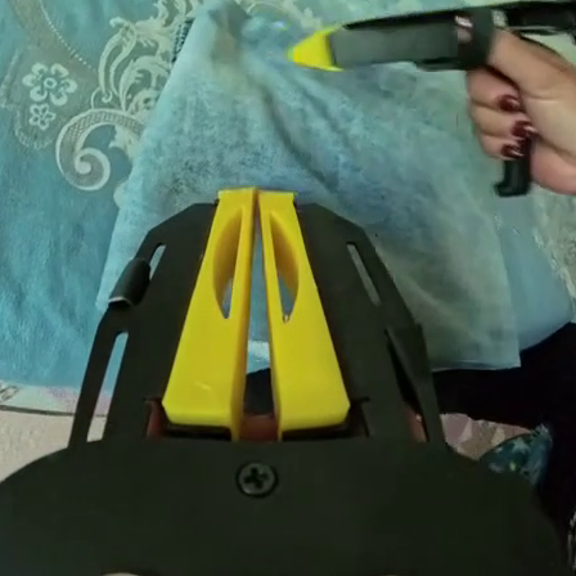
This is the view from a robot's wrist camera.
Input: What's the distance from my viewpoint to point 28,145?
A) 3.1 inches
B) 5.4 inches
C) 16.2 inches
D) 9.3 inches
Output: D)
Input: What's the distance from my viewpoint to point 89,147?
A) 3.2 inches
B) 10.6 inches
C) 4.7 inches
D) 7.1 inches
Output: B)
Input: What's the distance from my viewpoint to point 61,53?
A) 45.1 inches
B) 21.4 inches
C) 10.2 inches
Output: C)
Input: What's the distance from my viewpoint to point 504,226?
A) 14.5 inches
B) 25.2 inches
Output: B)
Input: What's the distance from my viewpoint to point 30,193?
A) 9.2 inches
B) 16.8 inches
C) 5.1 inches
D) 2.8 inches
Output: A)
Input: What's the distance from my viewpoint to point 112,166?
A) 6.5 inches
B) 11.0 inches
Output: B)
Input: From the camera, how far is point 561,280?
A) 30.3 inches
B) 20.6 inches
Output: A)
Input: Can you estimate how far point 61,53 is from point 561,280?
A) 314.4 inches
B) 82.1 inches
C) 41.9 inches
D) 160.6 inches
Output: C)
